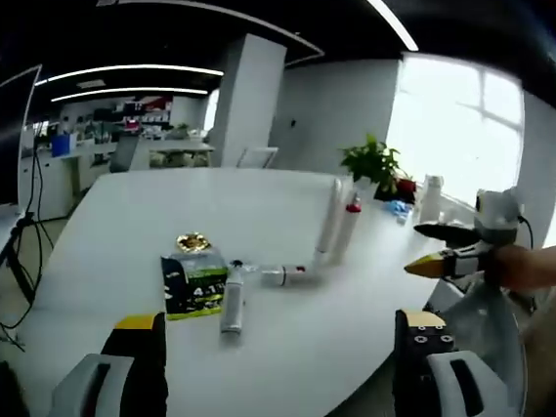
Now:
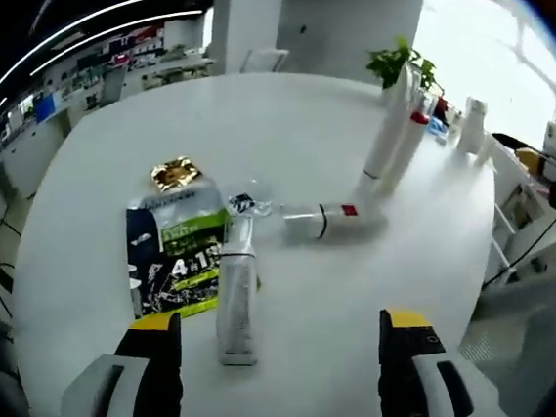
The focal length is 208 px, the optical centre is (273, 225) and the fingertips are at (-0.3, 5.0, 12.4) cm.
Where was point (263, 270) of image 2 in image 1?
[248, 298]
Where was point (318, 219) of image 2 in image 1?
[281, 273]
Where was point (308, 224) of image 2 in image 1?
[275, 276]
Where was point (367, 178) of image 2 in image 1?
[318, 252]
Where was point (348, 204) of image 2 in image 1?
[300, 266]
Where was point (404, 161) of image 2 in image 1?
[344, 240]
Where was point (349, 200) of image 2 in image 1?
[302, 264]
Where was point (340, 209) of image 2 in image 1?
[295, 269]
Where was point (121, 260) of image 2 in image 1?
[157, 283]
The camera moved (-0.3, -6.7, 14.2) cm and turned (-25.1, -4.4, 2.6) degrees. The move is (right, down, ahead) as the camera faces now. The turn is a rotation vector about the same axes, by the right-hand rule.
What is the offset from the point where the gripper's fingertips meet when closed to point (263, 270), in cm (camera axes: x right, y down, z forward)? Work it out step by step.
Match in image 1: (248, 298)
Lens distortion: too large to triangulate
Depth by eye ≈ 18.3 cm
Right of the camera = (x - centre x) × depth / focal length = (263 - 273) × 18.3 / 208 = -0.9 cm
Down from the camera = (y - centre y) × depth / focal length = (270 - 225) × 18.3 / 208 = 4.0 cm
From the fingertips = (right, down, depth) - fingertips = (-0.9, 4.0, 18.3) - (-0.3, 5.0, 12.4) = (-0.6, -1.0, 5.9) cm
Between the fingers? no
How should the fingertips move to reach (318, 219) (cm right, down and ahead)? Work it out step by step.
Match in image 1: (281, 273)
Lens distortion: small
Corrected for the turn = (281, 273) rotated by (25.1, 4.4, -2.6) degrees = (297, 180)
Disparity in y = 180 - 219 = -39 px
Pixels from centre = 180 - 225 = -45 px
Depth = (focal length × move down - pixels from centre × move ahead) / disparity = (208 × (-6.7) - (-45) × 14.2) / (-39) = (-1393.6 - (-639)) / (-39) = -754.6 / (-39) = 19.3 cm
Right of the camera = (x - centre x) × depth / focal length = (318 - 273) × 19.3 / 208 = 4.2 cm
Down from the camera = (y - centre y) × depth / focal length = (219 - 225) × 19.3 / 208 = -0.6 cm
From the fingertips = (right, down, depth) - fingertips = (4.2, -0.6, 19.3) - (-0.3, 5.0, 12.4) = (4.5, -5.6, 6.9) cm
Between the fingers? no
